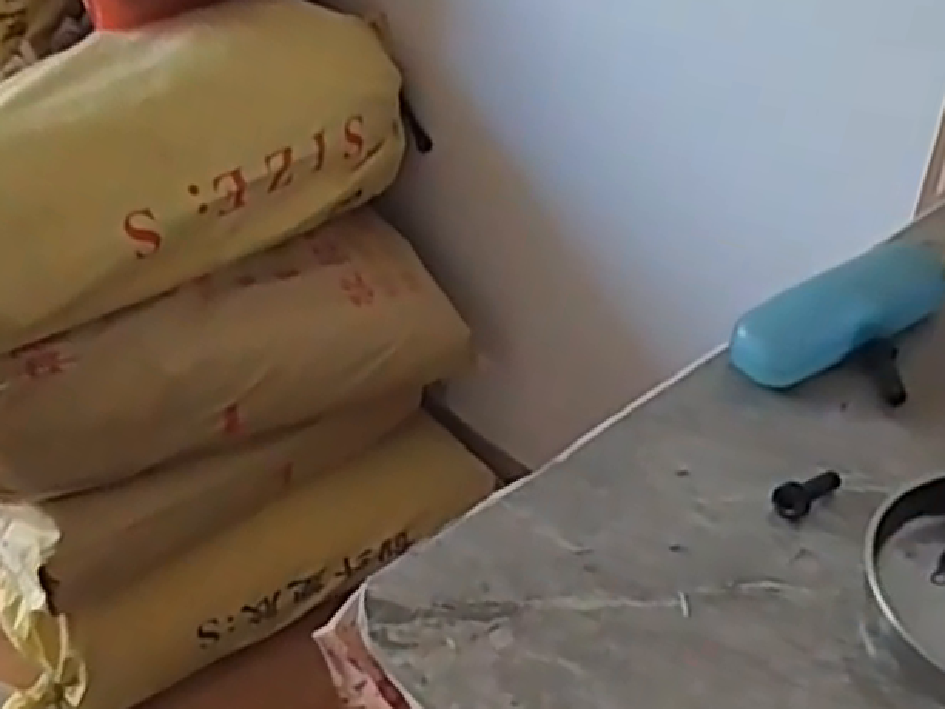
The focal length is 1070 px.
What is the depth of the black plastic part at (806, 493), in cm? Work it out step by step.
Edge pixels: (770, 500), (841, 481)
True span ≈ 3.6 cm
Span in pixels = √((841 - 770)² + (500 - 481)²) = 73 px
Depth = focal length × true span / span in pixels = 1070 × 3.6 / 73 = 52.8 cm
